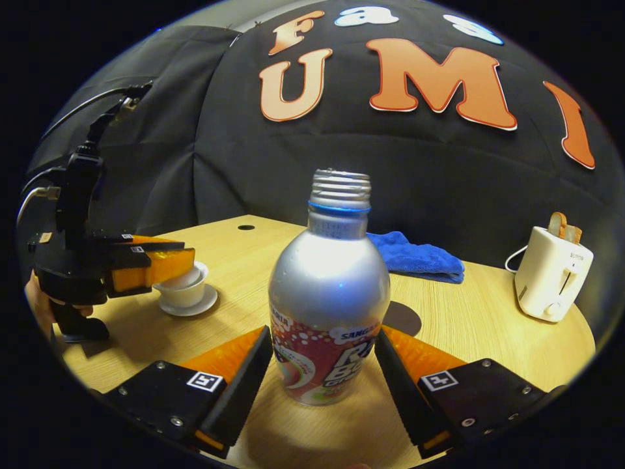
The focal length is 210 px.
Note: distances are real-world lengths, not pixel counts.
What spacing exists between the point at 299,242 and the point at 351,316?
43 mm

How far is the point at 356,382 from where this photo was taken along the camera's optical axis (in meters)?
0.151

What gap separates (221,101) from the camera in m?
0.637

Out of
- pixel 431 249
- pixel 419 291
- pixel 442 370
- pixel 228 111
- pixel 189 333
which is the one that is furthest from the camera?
pixel 228 111

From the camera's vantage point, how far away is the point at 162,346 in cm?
16.2

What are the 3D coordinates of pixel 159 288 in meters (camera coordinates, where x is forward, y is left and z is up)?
(0.203, 0.193, -0.074)

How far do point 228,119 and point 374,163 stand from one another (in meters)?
0.602

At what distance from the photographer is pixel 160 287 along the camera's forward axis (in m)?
0.204

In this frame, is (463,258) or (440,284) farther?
(463,258)

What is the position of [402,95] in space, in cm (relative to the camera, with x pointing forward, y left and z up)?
(35.6, -20.4, 37.5)

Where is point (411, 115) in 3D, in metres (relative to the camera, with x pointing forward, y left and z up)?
(0.370, -0.221, 0.314)

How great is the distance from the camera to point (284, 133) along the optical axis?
57.5cm

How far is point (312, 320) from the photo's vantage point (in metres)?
0.081

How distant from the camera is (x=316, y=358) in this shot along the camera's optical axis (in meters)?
0.090

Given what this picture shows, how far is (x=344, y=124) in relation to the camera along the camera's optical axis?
46.8 cm

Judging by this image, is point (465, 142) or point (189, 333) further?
point (465, 142)

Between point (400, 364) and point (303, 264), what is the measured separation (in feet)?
0.274

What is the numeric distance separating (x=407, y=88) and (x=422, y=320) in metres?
0.544

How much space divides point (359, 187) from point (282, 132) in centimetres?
61.2

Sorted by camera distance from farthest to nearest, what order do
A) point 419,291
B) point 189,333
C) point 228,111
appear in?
1. point 228,111
2. point 419,291
3. point 189,333

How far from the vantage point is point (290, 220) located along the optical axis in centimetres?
68.7

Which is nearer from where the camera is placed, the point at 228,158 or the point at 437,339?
the point at 437,339

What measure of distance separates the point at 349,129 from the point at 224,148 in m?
0.507
